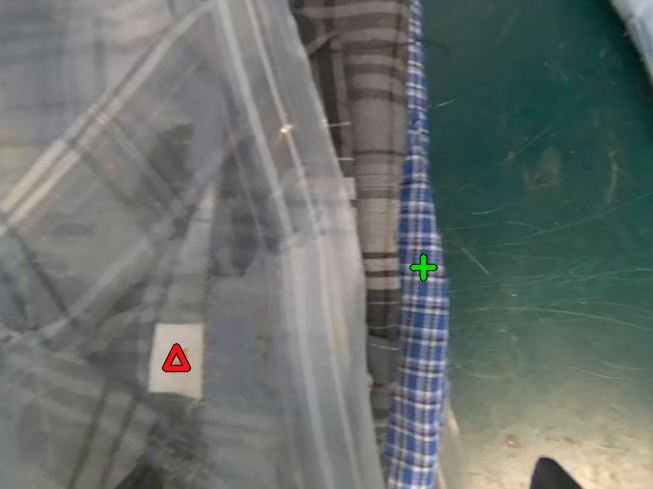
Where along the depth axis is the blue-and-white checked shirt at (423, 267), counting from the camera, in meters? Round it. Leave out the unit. 0.15
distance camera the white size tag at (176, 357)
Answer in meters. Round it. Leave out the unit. 0.14
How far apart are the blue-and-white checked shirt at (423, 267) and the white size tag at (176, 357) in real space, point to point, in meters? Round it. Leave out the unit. 0.08
